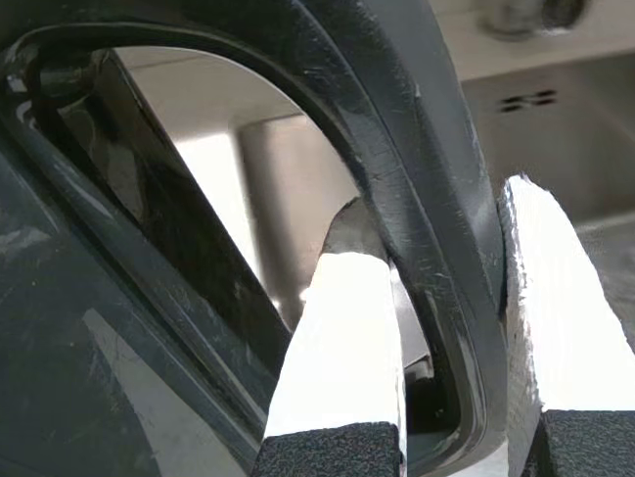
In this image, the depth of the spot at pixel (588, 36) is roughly 0.530 m.
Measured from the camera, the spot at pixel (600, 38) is 0.529 m away.
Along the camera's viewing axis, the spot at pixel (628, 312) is 0.595 m out.
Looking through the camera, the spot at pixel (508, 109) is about 0.540 m away.
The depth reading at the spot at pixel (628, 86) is 0.547 m.
